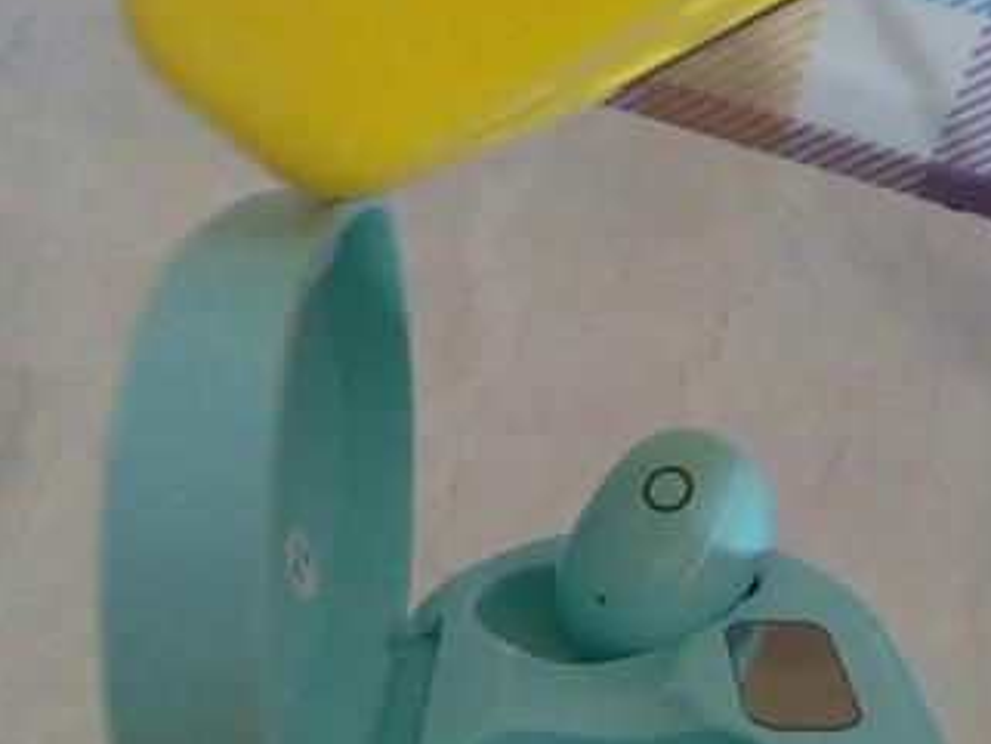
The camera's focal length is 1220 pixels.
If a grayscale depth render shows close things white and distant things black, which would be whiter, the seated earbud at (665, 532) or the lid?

the lid

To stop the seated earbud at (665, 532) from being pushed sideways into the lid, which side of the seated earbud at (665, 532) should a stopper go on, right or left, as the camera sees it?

left

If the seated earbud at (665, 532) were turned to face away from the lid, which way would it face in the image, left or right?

right

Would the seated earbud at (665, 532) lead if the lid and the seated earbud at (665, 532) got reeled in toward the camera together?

no

